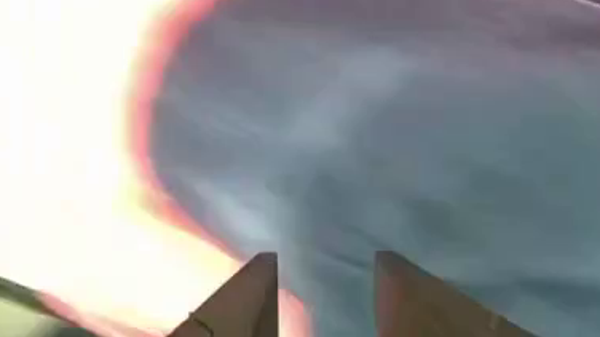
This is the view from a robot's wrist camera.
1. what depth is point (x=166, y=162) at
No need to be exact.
approximately 23 cm
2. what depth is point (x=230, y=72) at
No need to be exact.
approximately 21 cm
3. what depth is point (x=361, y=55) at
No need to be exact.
approximately 19 cm
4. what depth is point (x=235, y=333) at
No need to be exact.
approximately 7 cm
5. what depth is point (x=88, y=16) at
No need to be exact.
approximately 21 cm
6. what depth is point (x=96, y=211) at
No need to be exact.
approximately 26 cm
